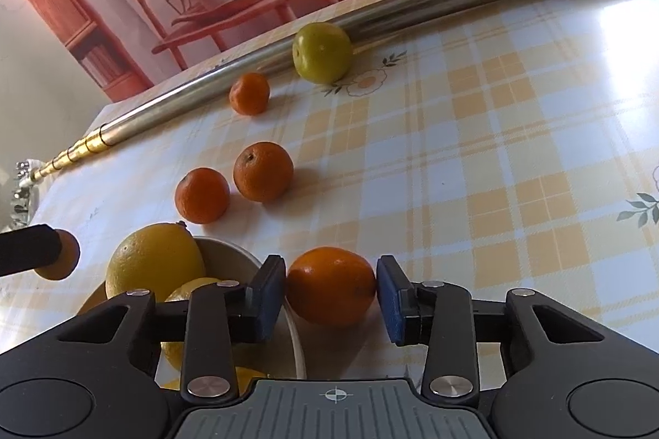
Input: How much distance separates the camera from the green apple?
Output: That's 290 millimetres.
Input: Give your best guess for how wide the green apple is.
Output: 44 millimetres or so.
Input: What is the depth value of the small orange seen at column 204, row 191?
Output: I'd estimate 254 millimetres.
